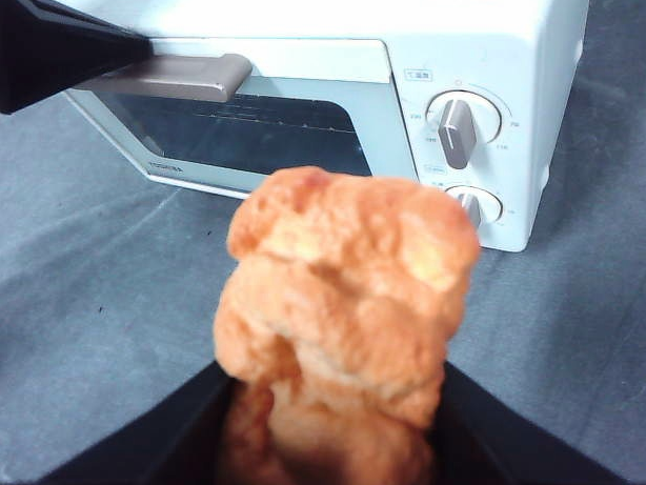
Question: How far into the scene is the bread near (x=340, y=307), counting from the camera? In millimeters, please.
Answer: It's roughly 80 millimeters from the lens.

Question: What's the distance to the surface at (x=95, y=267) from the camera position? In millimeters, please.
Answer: It's roughly 482 millimeters from the lens.

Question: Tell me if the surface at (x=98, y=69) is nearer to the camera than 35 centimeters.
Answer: Yep

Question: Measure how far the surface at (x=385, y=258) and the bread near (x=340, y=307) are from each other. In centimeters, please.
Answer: Best guess: 1.3 centimeters.

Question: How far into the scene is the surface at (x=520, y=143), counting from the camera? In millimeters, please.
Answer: Maybe 232 millimeters.

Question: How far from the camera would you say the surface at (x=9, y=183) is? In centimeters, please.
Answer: 61.0 centimeters or so.

